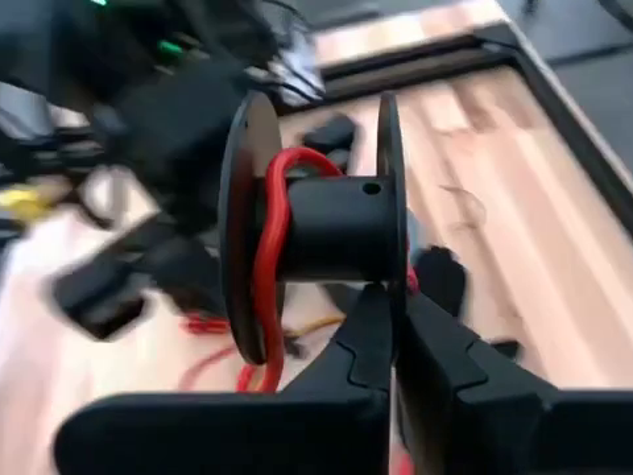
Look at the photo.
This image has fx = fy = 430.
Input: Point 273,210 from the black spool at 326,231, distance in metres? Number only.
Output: 0.014
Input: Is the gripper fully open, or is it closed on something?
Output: It is closed on something.
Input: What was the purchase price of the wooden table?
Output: The photo cannot tell.
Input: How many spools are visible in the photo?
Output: One spool.
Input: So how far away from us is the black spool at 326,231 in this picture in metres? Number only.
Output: 0.109
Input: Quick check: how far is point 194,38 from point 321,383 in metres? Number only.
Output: 0.268
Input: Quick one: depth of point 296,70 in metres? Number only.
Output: 0.634
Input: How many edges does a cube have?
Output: Twelve edges.
